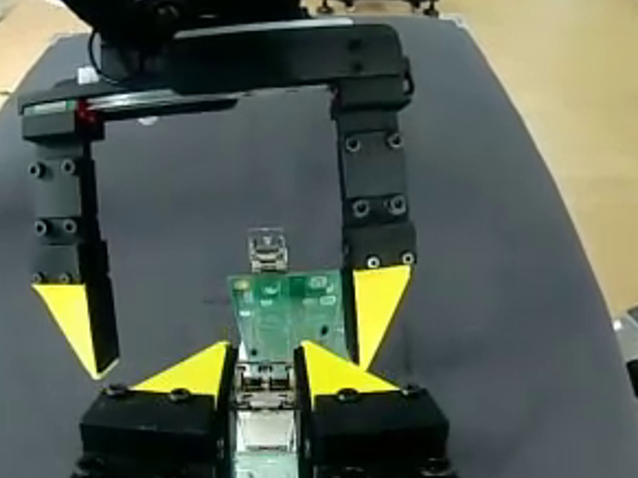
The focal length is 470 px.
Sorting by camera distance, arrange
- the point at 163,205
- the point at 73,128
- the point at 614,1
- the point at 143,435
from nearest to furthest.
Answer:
1. the point at 143,435
2. the point at 73,128
3. the point at 163,205
4. the point at 614,1

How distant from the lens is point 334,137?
473 millimetres

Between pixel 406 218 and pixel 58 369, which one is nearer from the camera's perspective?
pixel 406 218

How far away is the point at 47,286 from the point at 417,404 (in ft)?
0.414

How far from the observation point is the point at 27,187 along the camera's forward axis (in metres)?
0.422

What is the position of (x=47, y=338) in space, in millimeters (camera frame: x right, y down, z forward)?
(-214, 86, 319)

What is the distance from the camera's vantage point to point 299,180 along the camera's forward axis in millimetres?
433

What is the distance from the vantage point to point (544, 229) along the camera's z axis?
0.396 meters

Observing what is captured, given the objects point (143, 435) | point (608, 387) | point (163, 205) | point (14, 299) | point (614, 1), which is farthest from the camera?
point (614, 1)

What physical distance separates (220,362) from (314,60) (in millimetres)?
90

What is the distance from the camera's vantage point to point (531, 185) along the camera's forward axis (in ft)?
1.411

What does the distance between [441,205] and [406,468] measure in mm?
359

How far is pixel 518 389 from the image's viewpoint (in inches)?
11.92

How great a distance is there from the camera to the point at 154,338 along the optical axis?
0.328m

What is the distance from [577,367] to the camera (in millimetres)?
309

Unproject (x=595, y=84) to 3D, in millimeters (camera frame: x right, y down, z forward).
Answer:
(1337, -685, 1835)

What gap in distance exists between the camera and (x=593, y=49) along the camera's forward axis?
2.049m

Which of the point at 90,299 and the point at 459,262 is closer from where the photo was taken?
the point at 90,299

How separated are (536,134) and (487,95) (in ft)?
4.157

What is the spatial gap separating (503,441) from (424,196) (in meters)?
0.231

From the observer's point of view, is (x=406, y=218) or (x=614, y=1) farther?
(x=614, y=1)

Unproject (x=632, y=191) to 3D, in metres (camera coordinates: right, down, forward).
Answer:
(1.164, -0.133, 1.422)

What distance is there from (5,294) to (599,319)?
1.667ft
